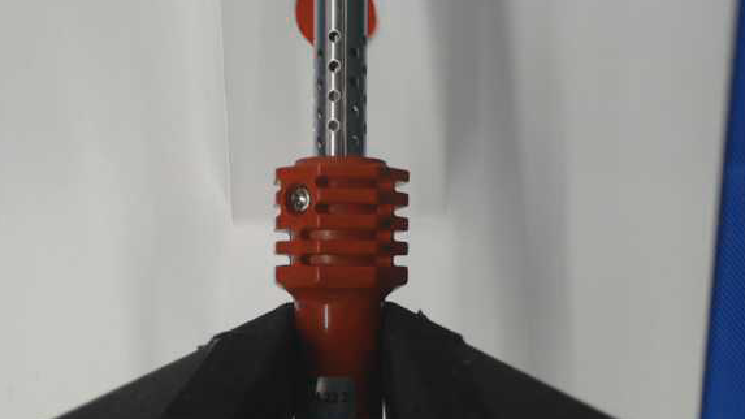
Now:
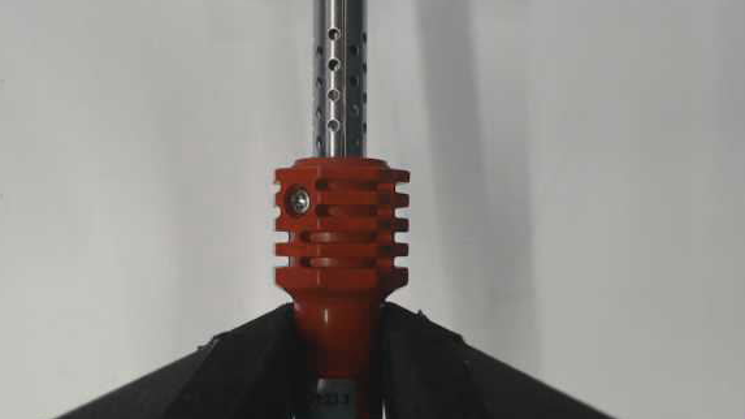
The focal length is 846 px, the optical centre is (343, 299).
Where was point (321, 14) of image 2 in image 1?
moved
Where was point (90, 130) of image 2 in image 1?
[128, 321]
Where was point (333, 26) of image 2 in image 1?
moved
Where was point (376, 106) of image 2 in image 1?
hidden
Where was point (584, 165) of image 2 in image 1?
[545, 353]
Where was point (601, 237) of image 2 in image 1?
hidden
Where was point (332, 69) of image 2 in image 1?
moved
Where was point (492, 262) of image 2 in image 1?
out of view
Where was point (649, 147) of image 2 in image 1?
[601, 339]
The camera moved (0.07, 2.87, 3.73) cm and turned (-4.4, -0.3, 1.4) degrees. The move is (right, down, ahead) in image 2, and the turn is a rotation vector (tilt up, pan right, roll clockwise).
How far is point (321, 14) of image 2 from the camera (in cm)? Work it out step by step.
In image 1: it moved, so can't triangulate
Estimated depth ≈ 15.4 cm
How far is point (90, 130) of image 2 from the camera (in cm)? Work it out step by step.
In image 1: (128, 321)
Lens distortion: small
Corrected for the turn = (128, 321) rotated by (4.4, 0.3, -1.4) degrees = (132, 261)
Shift in y = 261 - 130 = 131 px
Pixels from centre = 261 - 299 = -38 px
Depth = (focal length * move down - pixels from centre * move ahead) / shift = (846 * 2.87 - (-38) * 3.73) / 131 = (2428.02 - (-141.74)) / 131 = 2569.76 / 131 = 19.6 cm
